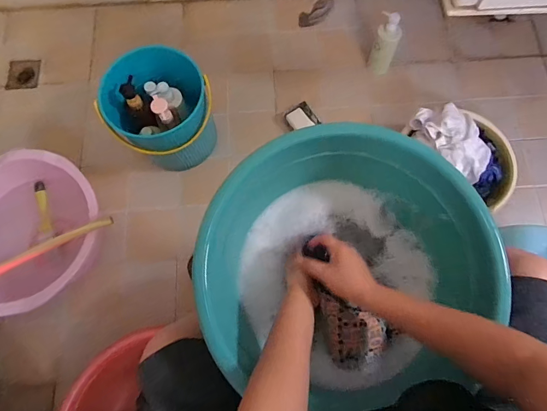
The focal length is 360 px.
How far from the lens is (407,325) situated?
461mm

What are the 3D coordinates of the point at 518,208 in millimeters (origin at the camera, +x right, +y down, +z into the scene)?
(740, 8, 1071)

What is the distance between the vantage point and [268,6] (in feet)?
4.229

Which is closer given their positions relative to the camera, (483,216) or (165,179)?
(483,216)

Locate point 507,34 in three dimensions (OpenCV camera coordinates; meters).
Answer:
(0.826, -0.603, 1.247)

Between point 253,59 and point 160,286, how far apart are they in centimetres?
77.9

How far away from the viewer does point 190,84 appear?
3.053 ft

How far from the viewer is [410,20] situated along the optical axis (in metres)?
1.253

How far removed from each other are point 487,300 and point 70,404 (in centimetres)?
84.1

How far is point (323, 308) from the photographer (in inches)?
21.98

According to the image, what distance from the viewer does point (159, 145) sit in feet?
3.107

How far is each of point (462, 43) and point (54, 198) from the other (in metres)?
1.400

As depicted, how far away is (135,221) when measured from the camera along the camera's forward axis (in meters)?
1.088

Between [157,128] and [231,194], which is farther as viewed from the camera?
[157,128]

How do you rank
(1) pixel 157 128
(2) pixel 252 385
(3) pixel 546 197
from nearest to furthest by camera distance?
(2) pixel 252 385
(1) pixel 157 128
(3) pixel 546 197

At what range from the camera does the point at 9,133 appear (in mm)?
1234

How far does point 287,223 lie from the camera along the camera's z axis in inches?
25.33

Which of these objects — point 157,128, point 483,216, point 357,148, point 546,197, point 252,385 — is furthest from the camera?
point 546,197

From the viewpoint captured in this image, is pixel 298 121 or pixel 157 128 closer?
pixel 157 128

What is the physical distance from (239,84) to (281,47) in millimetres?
185

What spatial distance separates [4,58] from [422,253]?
1.451m

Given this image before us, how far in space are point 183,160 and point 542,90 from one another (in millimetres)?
1169

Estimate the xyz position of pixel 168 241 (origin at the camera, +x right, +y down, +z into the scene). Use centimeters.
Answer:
(-31.7, 10.8, 111.1)
